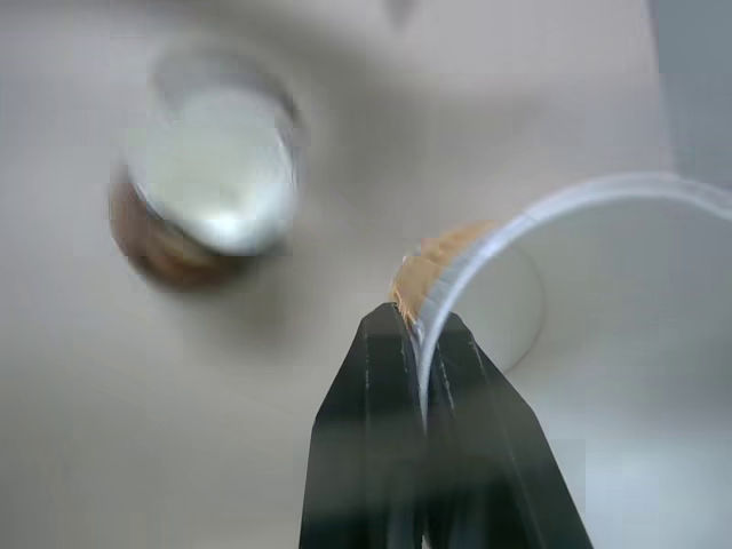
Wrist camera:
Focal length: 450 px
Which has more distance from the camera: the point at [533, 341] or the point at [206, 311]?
the point at [206, 311]
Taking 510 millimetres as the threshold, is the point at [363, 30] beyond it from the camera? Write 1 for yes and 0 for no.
0
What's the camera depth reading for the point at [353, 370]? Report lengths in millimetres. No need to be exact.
Its depth is about 69 millimetres.
